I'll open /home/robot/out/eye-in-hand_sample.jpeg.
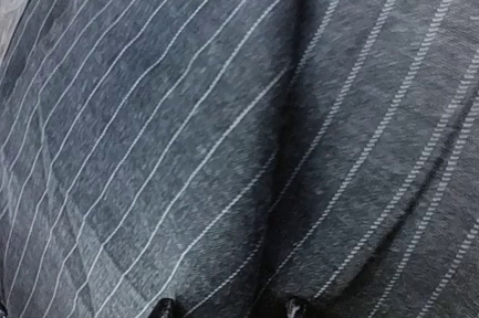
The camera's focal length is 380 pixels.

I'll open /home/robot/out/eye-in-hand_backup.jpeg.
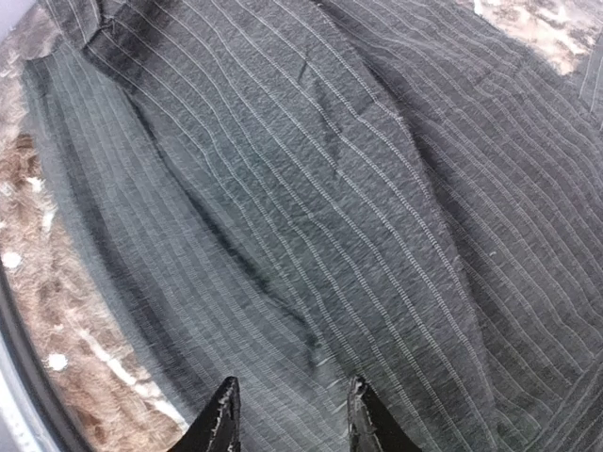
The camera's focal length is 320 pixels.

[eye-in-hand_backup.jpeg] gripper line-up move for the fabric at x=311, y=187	right: 9mm, then up: 33mm
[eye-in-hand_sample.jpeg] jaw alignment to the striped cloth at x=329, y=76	right: 25mm, then up: 57mm
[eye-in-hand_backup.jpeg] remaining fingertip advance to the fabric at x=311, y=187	100mm
